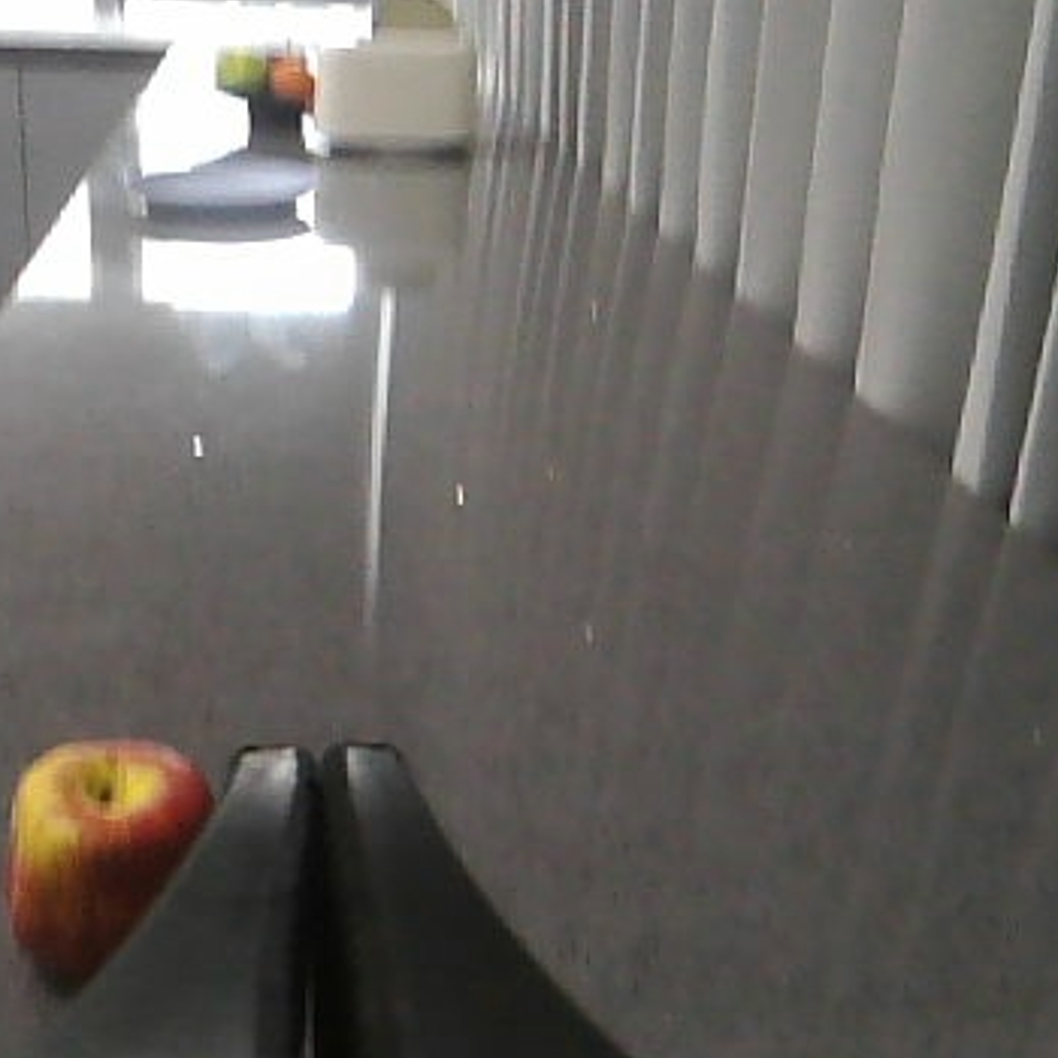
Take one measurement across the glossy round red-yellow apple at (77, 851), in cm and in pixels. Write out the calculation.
Actual size ≈ 7.3 cm
Edge pixels: (19, 937), (153, 743)
Size in the image = √((153 - 19)² + (937 - 743)²) = 236 px
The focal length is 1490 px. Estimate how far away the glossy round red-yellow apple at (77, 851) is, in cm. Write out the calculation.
Depth = focal length × actual size / size in the image = 1490 × 7.3 / 236 = 46.1 cm
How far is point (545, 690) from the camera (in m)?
0.673
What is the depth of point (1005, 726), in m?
0.655
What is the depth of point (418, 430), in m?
1.020
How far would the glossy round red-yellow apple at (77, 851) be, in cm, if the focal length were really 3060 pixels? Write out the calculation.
Depth = focal length × actual size / size in the image = 3060 × 7.3 / 236 = 94.7 cm
